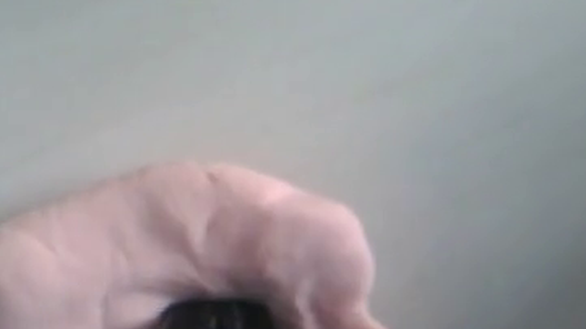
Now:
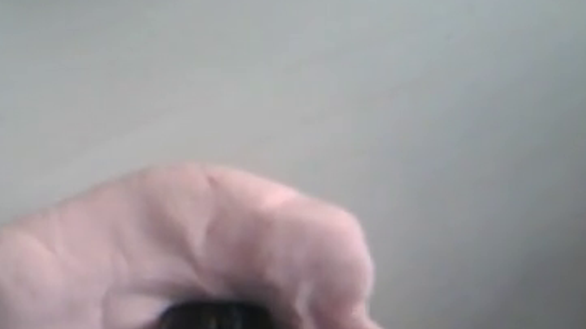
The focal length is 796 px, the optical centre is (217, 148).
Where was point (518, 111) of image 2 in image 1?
[556, 100]
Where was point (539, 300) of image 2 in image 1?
[574, 310]
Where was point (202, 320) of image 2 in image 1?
on the gripper
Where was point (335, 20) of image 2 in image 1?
out of view
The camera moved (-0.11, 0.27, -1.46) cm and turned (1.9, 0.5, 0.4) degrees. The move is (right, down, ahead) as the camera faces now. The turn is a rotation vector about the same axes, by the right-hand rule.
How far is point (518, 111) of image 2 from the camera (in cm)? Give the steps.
Match in image 1: (556, 100)
Lens distortion: small
Without the rotation = (556, 100) rotated by (-1.9, -0.5, -0.4) degrees = (547, 124)
Parallax in x = 547 − 518 = 29 px
Pixels from centre = 547 − 217 = 330 px
Depth = (focal length × move right − pixels from centre × move ahead) ÷ parallax = (796 × (-0.11) − 330 × (-1.46)) ÷ 29 = (-87.56 − (-481.8)) ÷ 29 = 394.24 ÷ 29 = 13.6 cm
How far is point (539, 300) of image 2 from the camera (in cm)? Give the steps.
Match in image 1: (574, 310)
Lens distortion: small
Without the rotation = (574, 310) rotated by (-1.9, -0.5, -0.4) degrees = (569, 335)
Parallax in y = 335 − 300 = 35 px
Pixels from centre = 335 − 148 = 187 px
Depth = (focal length × move down − pixels from centre × move ahead) ÷ parallax = (796 × 0.27 − 187 × (-1.46)) ÷ 35 = (214.92 − (-273.02)) ÷ 35 = 487.94 ÷ 35 = 13.9 cm
